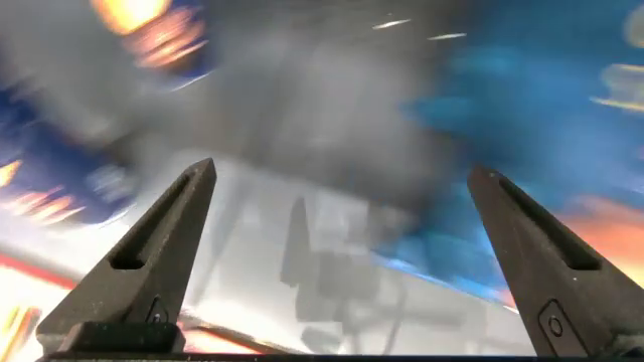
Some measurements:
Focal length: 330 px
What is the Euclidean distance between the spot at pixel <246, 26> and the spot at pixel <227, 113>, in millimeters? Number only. 89
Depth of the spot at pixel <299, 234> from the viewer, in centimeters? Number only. 27.2
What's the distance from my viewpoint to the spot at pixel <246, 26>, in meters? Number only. 0.333
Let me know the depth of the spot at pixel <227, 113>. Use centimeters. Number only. 32.9
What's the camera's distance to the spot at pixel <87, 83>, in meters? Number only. 0.336
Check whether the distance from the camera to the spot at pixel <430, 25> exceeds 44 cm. No.
